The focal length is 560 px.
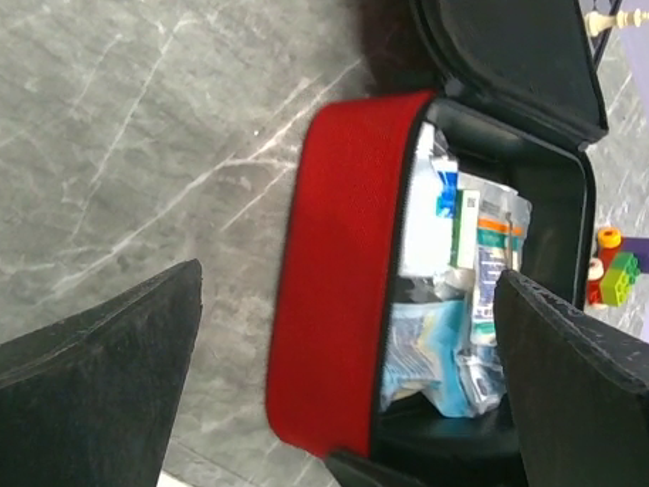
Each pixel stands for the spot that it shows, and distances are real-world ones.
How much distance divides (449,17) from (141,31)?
163 mm

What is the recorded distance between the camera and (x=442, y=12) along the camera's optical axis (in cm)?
29.4

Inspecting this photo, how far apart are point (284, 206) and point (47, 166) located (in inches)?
5.20

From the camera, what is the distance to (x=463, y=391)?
1.270 ft

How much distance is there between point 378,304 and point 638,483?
21.0 cm

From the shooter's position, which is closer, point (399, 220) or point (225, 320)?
point (399, 220)

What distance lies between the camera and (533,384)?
0.11 metres

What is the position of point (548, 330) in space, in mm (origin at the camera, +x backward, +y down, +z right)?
(-101, 16, 42)

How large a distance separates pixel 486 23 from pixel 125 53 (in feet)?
0.69

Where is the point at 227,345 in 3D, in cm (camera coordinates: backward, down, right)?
(-32.2, 5.7, -5.4)

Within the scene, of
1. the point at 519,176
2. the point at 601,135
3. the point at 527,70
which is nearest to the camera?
the point at 527,70

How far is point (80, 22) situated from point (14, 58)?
1.28 inches

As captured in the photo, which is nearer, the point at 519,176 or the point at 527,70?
the point at 527,70

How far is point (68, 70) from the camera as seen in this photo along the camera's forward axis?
24.7 centimetres

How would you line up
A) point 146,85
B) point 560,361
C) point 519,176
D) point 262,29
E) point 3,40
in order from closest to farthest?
point 560,361
point 3,40
point 146,85
point 262,29
point 519,176

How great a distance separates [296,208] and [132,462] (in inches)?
9.01

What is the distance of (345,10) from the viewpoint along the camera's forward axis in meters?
0.35

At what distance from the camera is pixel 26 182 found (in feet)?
0.80

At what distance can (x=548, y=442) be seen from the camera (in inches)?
4.02

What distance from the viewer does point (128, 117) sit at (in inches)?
10.52

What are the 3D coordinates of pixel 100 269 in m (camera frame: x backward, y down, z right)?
(-0.268, 0.012, -0.104)

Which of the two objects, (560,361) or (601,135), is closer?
(560,361)

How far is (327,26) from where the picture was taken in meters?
0.34
